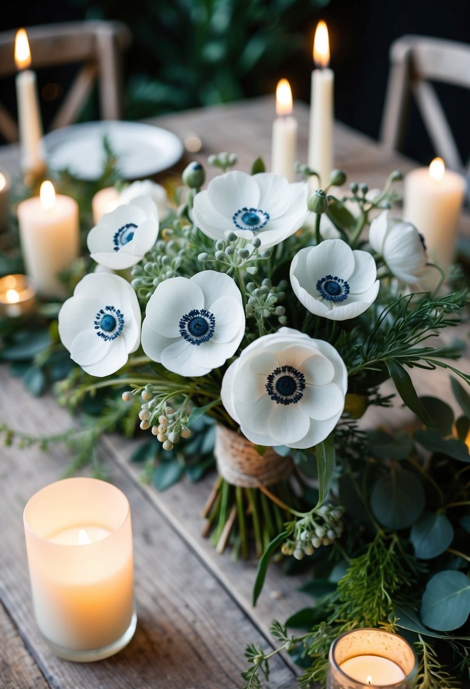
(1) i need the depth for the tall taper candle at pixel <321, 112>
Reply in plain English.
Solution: Measured from the camera, the tall taper candle at pixel <321, 112> is 130.9 cm away.
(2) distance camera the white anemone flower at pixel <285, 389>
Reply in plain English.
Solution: The depth of the white anemone flower at pixel <285, 389> is 73.7 cm.
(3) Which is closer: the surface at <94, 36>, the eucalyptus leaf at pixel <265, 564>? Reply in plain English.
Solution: Of the surface at <94, 36> and the eucalyptus leaf at pixel <265, 564>, the camera is closer to the eucalyptus leaf at pixel <265, 564>.
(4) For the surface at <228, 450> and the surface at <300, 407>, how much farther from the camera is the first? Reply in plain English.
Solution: The difference in camera distance, the surface at <228, 450> minus the surface at <300, 407>, is 14.0 cm.
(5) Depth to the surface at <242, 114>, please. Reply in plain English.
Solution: The distance from the camera to the surface at <242, 114> is 171.3 cm.
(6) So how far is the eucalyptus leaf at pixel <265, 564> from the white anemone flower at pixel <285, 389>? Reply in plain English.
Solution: The direct distance between the eucalyptus leaf at pixel <265, 564> and the white anemone flower at pixel <285, 389> works out to 14.7 cm.
